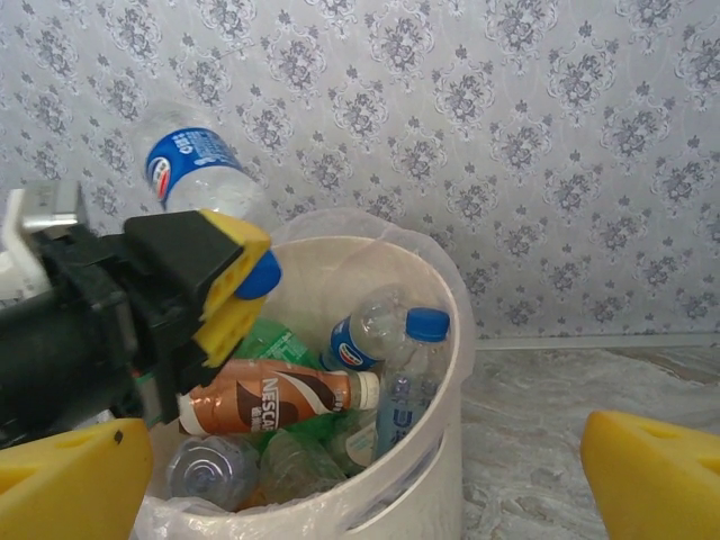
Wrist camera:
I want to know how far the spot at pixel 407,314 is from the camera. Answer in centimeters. 34.3 centimeters
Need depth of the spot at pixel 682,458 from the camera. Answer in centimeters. 6.9 centimeters
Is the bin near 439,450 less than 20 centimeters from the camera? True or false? false
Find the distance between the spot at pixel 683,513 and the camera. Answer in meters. 0.066 meters
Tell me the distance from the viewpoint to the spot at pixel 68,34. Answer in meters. 0.499 meters
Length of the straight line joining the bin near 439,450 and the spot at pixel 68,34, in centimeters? 58.9 centimeters
